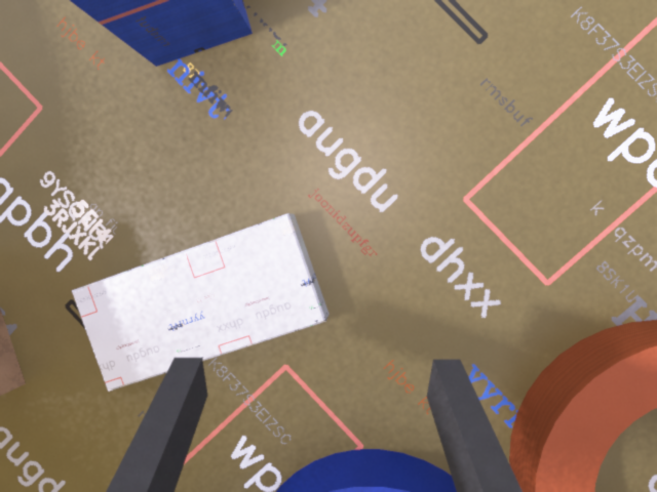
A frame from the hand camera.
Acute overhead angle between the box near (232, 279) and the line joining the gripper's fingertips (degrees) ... 20°
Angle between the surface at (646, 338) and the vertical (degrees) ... 0°
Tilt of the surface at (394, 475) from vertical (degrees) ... 0°
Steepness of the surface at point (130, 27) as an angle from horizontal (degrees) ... 90°
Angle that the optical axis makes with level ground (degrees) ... 84°
